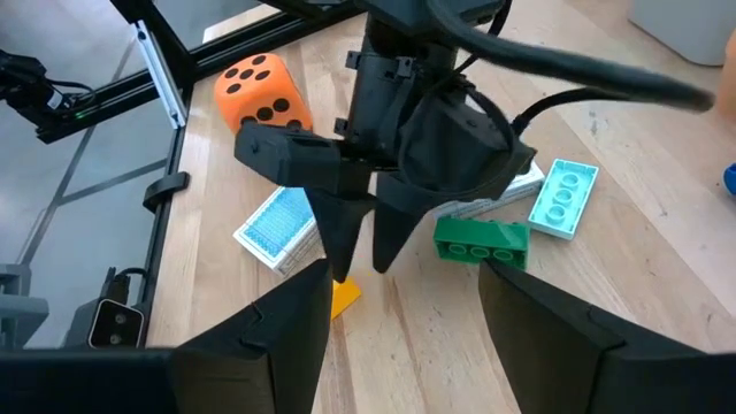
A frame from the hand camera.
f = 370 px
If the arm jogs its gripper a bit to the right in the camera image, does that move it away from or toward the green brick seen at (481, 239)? toward
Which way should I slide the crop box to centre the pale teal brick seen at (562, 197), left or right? right
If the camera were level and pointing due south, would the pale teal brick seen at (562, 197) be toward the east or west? west
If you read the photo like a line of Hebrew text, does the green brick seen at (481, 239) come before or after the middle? before
